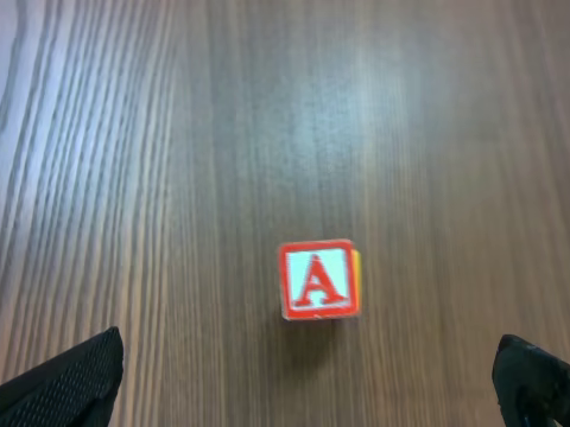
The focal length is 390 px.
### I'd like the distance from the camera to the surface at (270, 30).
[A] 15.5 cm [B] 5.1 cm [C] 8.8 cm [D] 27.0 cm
[D] 27.0 cm

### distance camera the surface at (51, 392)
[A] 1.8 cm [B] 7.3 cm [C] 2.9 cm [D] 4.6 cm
[B] 7.3 cm

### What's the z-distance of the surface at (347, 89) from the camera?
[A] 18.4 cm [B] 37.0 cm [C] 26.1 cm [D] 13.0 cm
[C] 26.1 cm

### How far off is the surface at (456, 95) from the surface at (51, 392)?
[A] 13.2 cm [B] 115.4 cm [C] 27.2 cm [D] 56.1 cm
[C] 27.2 cm

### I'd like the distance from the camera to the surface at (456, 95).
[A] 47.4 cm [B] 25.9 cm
[B] 25.9 cm

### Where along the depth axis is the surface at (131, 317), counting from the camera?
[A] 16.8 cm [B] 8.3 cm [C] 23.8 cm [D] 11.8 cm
[C] 23.8 cm

